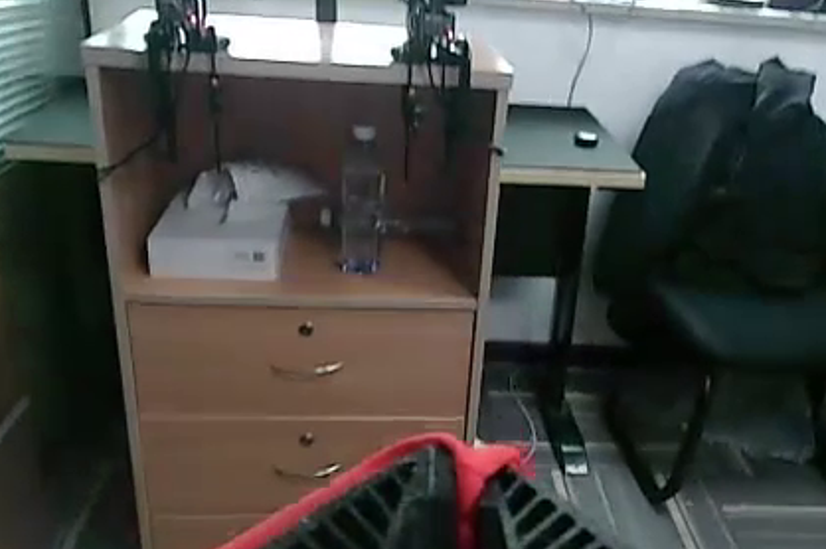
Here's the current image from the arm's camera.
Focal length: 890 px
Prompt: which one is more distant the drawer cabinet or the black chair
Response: black chair

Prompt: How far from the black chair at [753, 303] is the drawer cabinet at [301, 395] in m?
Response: 1.07

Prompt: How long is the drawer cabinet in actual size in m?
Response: 0.53

